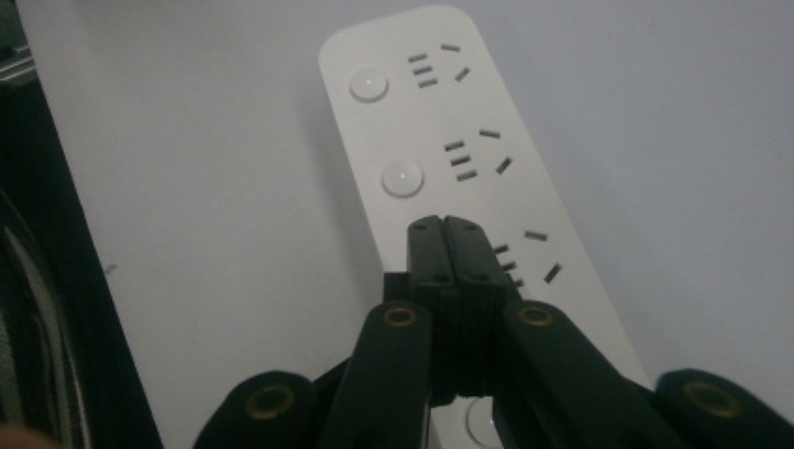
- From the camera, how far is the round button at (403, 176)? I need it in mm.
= 146
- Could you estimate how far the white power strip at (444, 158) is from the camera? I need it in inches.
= 5.9
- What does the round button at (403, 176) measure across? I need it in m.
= 0.014
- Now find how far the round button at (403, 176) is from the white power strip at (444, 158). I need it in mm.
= 17
